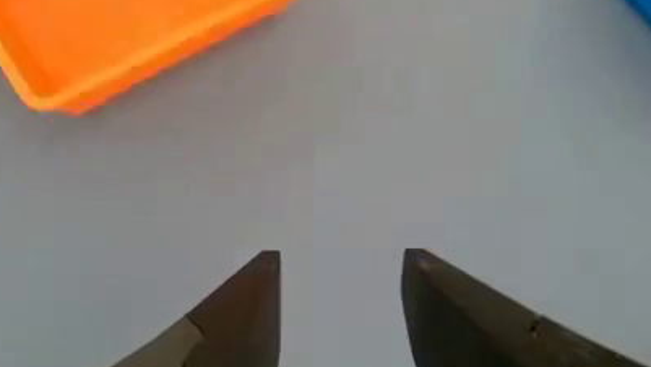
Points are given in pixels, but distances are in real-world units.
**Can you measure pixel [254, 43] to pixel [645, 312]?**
26.6 cm

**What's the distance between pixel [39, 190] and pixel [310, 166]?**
12.4 cm

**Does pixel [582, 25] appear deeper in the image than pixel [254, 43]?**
Yes

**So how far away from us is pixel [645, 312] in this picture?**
31.2 cm

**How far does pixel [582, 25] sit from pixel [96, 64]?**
29.3 cm

